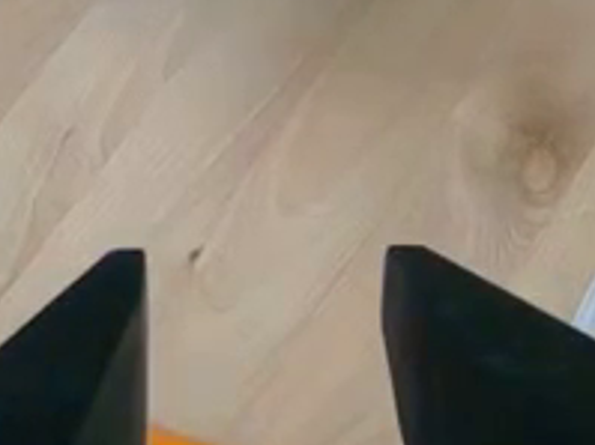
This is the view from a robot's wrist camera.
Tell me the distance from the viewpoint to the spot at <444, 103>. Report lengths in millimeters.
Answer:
Roughly 346 mm.
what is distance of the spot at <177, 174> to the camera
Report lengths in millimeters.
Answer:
Roughly 349 mm.
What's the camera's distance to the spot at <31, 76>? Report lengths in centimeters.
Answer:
Roughly 37.1 cm.
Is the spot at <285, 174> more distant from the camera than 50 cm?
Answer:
No.
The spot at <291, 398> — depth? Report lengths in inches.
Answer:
Roughly 12.5 in.
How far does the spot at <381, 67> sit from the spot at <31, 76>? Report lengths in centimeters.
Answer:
Roughly 13.7 cm.
